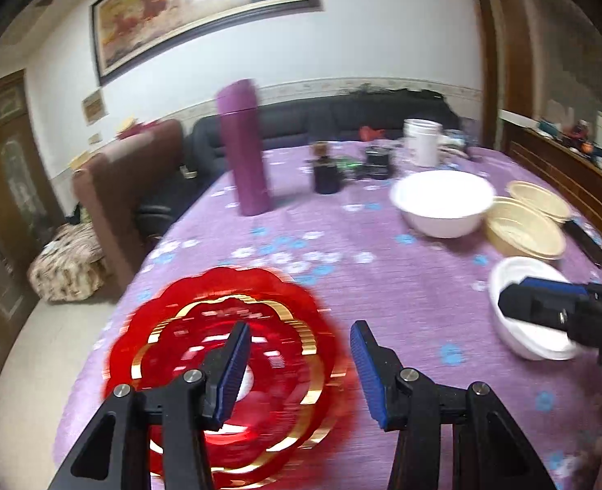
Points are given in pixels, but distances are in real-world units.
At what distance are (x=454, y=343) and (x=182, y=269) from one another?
1.116 feet

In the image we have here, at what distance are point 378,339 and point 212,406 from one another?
0.595 ft

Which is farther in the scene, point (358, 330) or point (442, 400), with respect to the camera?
point (358, 330)

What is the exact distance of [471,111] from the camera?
1.408m

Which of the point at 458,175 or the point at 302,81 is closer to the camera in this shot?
the point at 458,175

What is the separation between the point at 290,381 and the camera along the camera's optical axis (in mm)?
174

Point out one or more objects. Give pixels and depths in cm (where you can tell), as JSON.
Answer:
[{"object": "wall", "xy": [61, 88]}, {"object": "framed painting", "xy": [196, 23]}, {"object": "counter", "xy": [383, 280], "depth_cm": 26.9}]

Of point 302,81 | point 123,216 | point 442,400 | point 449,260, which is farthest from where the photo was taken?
point 302,81

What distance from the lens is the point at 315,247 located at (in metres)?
0.332

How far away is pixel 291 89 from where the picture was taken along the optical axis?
152.3cm

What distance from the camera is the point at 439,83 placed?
4.458 ft

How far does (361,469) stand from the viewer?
0.383 feet

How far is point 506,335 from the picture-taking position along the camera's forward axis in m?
0.163

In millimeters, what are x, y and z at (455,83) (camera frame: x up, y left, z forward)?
(1240, -1152, 1330)

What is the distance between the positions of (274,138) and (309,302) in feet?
4.866

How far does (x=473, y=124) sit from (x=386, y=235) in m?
0.532

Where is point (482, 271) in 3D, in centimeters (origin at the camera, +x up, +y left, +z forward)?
(-2.9, -22.9, 25.3)

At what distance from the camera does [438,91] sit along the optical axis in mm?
1392
